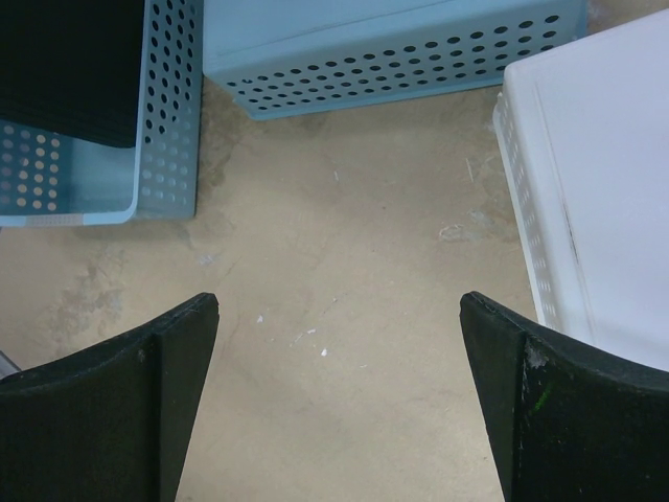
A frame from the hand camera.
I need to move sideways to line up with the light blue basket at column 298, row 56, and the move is 3.0 centimetres to the left.
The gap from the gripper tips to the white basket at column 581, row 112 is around 18.0 centimetres.
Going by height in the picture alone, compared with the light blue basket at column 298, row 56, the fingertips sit lower.
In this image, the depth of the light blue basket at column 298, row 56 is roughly 29.6 centimetres.
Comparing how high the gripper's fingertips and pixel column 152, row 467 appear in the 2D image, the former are higher.
